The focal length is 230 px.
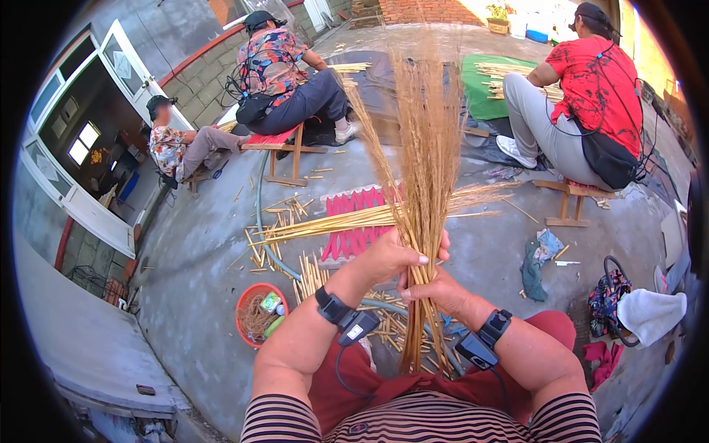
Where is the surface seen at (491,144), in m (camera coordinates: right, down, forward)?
(0.723, -0.423, 1.047)

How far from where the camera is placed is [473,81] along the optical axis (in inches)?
41.80

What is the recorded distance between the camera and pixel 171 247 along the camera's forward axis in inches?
53.07

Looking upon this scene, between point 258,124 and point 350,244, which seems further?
point 258,124

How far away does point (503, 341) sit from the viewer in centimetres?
25.3

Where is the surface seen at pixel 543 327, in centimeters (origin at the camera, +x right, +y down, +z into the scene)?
(29.2, 16.9, 24.1)

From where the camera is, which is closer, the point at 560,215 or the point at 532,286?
the point at 532,286

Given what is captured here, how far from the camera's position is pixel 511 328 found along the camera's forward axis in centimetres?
25.3

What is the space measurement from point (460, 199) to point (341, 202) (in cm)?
35.8

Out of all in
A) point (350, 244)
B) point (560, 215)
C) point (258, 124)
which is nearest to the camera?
point (350, 244)

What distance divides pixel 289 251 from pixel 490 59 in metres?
1.89

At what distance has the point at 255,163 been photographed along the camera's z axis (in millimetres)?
1490

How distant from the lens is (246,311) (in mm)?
839

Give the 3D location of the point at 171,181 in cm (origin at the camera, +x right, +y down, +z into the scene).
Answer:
(-150.6, -32.2, 133.0)

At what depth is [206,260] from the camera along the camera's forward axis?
1158mm

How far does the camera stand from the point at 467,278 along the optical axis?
2.526 ft

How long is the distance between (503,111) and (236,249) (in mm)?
1676

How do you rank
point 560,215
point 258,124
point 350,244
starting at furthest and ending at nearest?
point 258,124 → point 560,215 → point 350,244

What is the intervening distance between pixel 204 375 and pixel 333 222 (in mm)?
1119

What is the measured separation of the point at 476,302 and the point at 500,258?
59.7 cm

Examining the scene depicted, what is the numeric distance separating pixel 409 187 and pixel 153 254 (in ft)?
7.49

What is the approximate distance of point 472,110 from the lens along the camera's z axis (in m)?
1.09
